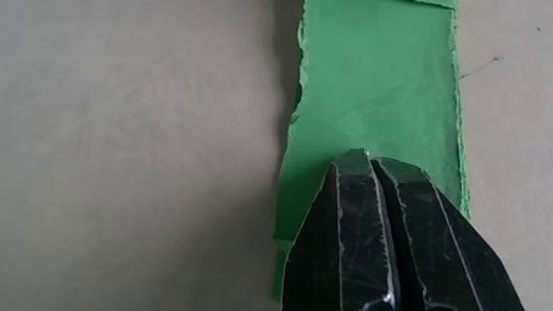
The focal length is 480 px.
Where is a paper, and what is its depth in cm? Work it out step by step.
Position in the image: (379, 75)
Endpoints: (302, 57), (457, 70)
Size in pixels = √((457 - 302)² + (70 - 57)²) = 156 px
Real size ≈ 3.9 cm
Depth = focal length × real size / size in pixels = 480 × 3.9 / 156 = 12.0 cm
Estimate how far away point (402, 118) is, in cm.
11.2
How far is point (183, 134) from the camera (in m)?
0.106
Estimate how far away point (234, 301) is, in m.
0.093
